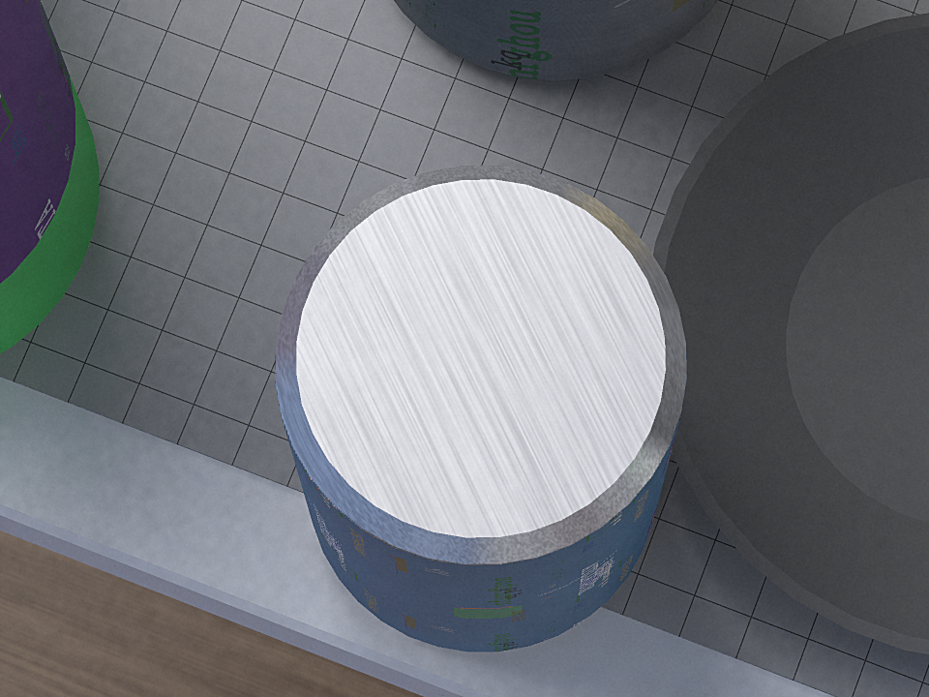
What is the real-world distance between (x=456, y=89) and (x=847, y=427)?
0.373ft

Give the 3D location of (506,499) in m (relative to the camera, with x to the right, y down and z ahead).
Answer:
(0.007, 0.026, 0.541)

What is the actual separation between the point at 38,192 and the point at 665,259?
0.13m

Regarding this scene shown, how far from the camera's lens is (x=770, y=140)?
0.65 meters

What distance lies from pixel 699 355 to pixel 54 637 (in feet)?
2.93

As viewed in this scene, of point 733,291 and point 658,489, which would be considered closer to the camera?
point 658,489

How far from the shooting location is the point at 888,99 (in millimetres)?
659

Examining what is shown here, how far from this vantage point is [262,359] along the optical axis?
66.1cm

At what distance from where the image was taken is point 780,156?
2.151 ft

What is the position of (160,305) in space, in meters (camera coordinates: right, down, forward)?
(-0.066, -0.009, 0.664)

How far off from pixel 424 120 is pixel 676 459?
99 millimetres

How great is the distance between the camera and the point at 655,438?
0.55m

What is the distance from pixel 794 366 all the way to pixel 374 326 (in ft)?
0.45

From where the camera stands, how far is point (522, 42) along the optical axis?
64.8 centimetres

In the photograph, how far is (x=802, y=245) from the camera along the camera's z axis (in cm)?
66.0

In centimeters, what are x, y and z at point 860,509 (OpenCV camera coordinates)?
(8.3, 3.4, 64.5)

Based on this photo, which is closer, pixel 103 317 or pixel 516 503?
pixel 516 503

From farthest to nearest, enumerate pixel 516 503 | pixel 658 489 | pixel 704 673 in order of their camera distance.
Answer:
1. pixel 704 673
2. pixel 658 489
3. pixel 516 503

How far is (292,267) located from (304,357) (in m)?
0.12

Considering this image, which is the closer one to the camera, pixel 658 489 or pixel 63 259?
pixel 658 489

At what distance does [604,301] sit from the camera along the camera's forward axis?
549 millimetres

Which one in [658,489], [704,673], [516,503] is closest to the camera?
[516,503]

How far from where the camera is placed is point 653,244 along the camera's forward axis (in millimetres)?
667
